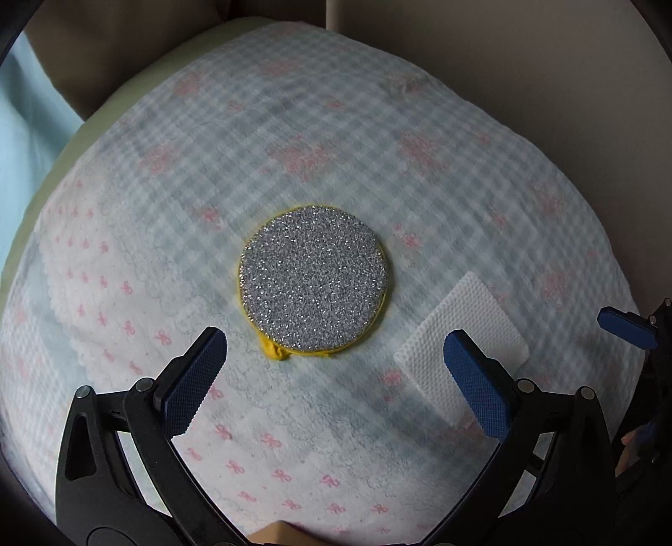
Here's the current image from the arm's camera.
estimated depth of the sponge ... 17.1 centimeters
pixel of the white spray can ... White spray can not visible
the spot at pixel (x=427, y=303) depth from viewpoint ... 18.6 centimeters
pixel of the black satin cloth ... Can't see any black satin cloth
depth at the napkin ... 18.2 centimeters
